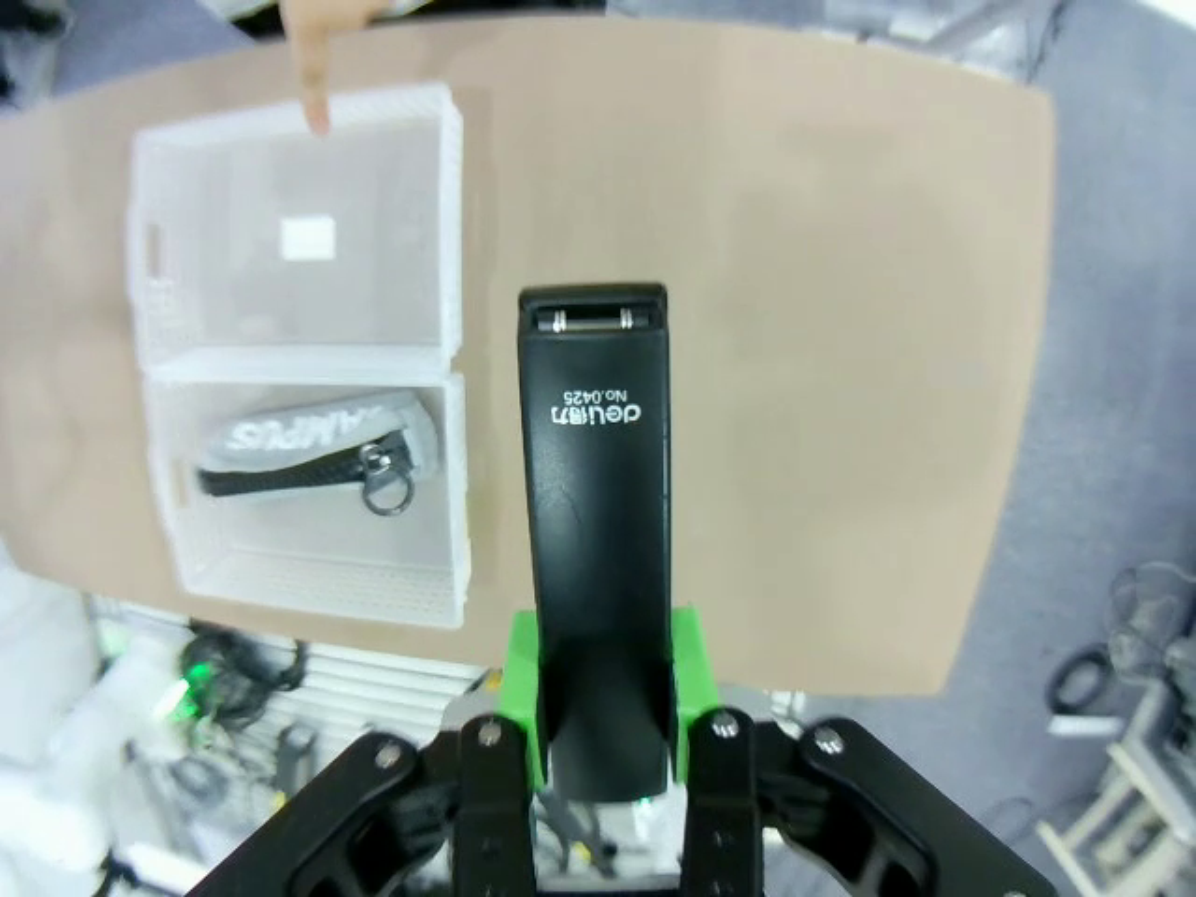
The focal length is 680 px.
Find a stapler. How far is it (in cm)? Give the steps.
Position in the image: (600, 503)
Opposite edges: (531, 544), (669, 542)
Span in the image = √((669 - 531)² + (544 - 542)²) = 138 px
Actual span ≈ 2.5 cm
Depth = focal length · actual span / span in the image = 680 · 2.5 / 138 = 12.3 cm
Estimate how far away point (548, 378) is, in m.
0.113
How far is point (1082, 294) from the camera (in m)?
1.256
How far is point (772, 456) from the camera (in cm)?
55.8
